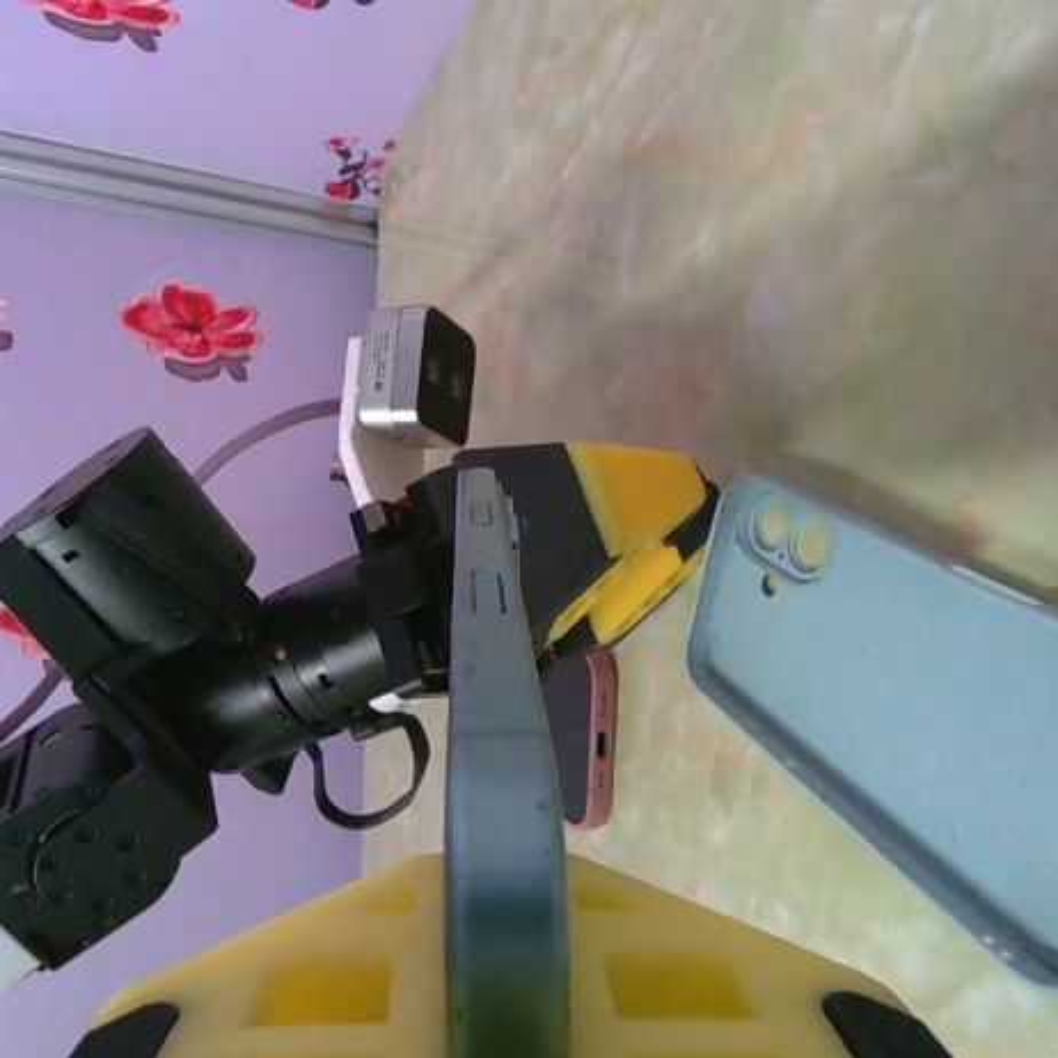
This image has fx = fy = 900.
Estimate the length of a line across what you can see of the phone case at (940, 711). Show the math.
Physical size ≈ 7.5 cm
Edges: (879, 849), (999, 581)
Size in the image = √((999 − 879)² + (849 − 581)²) = 294 px
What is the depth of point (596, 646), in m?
0.305
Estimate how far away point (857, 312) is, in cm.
25.1
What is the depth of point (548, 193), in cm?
44.7
